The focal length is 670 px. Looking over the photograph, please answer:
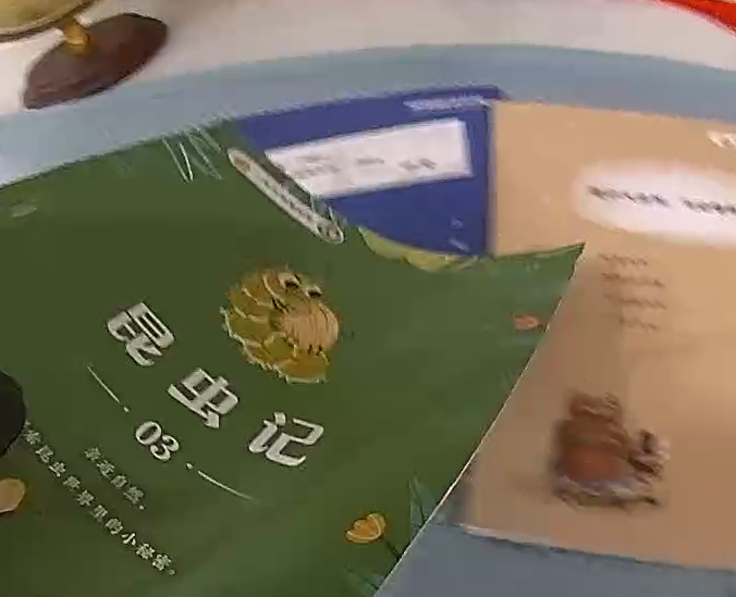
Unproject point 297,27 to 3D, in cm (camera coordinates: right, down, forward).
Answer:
(-4.0, -20.2, 47.1)

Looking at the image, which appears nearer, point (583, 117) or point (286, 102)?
point (583, 117)

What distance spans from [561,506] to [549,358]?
5.1 cm

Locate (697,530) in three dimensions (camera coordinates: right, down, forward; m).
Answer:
(0.099, 0.058, 0.171)

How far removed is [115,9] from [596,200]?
0.550 m

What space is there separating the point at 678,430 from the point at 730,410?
0.020 meters

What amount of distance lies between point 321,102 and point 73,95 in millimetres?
245

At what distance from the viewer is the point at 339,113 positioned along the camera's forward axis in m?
0.349

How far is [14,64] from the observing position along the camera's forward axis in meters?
0.604

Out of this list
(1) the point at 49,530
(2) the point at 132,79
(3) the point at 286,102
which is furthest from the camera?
(2) the point at 132,79

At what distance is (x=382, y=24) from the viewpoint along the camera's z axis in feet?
1.455

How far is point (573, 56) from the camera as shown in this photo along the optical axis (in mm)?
348

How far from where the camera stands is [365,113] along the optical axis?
34.3cm

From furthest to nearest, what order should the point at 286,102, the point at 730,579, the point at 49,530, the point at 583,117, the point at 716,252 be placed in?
the point at 286,102 > the point at 583,117 > the point at 716,252 > the point at 730,579 > the point at 49,530

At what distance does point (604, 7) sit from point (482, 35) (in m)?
0.097

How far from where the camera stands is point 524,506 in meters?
0.188

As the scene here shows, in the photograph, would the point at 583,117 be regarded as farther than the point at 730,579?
Yes

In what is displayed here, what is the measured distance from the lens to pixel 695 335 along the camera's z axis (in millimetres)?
213

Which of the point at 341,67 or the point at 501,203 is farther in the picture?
the point at 341,67

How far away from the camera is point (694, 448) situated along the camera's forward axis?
18.6cm

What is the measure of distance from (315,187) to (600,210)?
0.414 ft

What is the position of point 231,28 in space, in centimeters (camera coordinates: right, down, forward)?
(-9.4, -22.0, 50.4)

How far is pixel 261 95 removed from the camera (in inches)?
15.47
